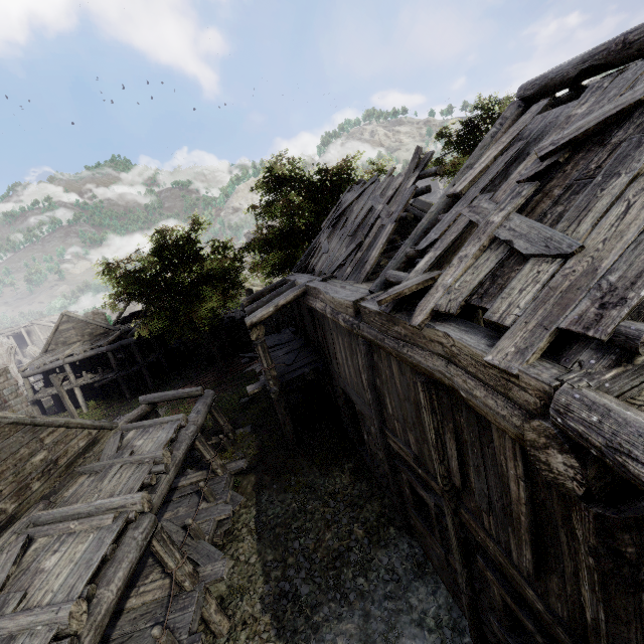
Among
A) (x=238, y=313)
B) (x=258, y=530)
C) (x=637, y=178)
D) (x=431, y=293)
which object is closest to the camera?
(x=637, y=178)

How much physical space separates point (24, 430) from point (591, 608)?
10.9m

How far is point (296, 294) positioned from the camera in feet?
36.5

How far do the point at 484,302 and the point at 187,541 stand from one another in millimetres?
10022

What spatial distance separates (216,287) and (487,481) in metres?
18.9

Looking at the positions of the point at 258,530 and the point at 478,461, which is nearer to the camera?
the point at 478,461

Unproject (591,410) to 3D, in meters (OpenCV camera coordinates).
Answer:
(1.94, 0.64, 2.33)

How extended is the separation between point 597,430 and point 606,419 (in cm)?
10

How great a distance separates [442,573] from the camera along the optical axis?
6688 mm

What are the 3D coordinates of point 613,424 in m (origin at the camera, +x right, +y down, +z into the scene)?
(1.99, 0.70, 2.20)

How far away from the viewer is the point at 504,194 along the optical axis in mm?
4852

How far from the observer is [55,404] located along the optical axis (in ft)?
102

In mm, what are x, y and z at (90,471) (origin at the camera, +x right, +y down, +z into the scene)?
(-6286, 4050, 8727)

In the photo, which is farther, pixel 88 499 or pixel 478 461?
pixel 88 499

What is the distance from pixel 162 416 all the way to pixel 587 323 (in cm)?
2290

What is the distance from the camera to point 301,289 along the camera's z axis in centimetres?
1116

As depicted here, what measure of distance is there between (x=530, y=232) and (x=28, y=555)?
33.3 feet

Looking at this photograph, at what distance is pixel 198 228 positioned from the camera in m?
21.4

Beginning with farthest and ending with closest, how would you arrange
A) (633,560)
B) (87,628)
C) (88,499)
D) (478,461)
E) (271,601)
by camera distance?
(271,601) → (88,499) → (87,628) → (478,461) → (633,560)

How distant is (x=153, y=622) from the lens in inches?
284

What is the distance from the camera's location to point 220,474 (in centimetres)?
1180

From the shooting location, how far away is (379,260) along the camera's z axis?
29.2 feet

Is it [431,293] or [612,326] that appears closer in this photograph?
[612,326]
